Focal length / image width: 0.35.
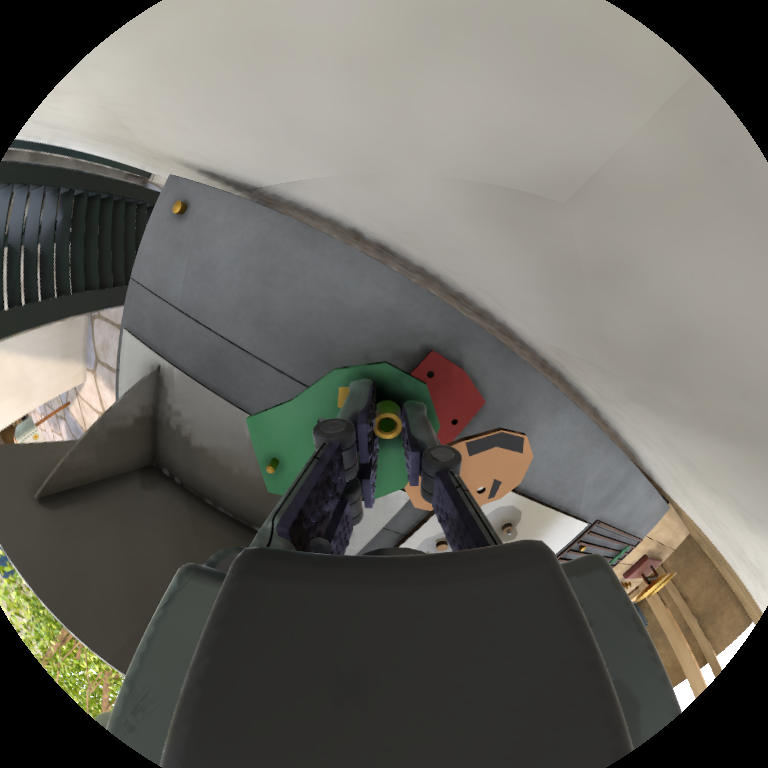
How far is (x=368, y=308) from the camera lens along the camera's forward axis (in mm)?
223

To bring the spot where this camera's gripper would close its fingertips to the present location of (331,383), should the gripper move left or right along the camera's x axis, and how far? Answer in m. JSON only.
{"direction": "left", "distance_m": 0.031}

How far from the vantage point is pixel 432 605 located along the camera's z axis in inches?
0.59

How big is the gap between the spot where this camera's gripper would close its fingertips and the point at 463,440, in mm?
56

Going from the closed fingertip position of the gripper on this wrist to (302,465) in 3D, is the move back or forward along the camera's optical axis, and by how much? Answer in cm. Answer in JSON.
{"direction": "forward", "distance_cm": 3.4}

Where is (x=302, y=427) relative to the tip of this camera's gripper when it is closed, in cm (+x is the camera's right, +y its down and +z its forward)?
(-5.2, 0.2, 2.4)

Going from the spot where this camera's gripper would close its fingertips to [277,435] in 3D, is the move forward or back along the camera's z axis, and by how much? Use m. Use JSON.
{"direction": "forward", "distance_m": 0.027}

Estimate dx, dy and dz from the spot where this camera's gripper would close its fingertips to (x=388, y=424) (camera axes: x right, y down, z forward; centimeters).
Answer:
(0.0, -0.2, 1.6)

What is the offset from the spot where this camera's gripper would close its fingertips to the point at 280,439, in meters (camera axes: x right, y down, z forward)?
(-0.068, 0.011, 0.028)

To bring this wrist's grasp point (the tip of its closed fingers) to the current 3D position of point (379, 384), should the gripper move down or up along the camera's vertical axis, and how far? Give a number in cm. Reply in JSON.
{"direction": "up", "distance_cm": 2.4}

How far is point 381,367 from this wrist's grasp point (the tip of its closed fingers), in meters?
0.035

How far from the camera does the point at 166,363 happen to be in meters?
0.235

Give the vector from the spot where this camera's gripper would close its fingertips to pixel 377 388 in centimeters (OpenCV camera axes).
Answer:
(-0.6, -2.2, 1.5)

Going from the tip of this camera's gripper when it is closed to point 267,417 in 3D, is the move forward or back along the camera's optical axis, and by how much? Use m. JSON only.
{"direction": "forward", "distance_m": 0.022}

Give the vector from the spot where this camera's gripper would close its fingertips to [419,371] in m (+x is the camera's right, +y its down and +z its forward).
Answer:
(0.029, -0.035, 0.107)

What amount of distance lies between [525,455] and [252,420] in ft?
0.600

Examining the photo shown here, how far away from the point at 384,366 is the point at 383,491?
3.46 inches

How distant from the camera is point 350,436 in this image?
88 millimetres

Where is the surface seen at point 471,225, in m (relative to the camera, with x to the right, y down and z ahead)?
(0.029, -0.053, 0.075)

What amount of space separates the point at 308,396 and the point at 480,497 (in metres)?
0.139
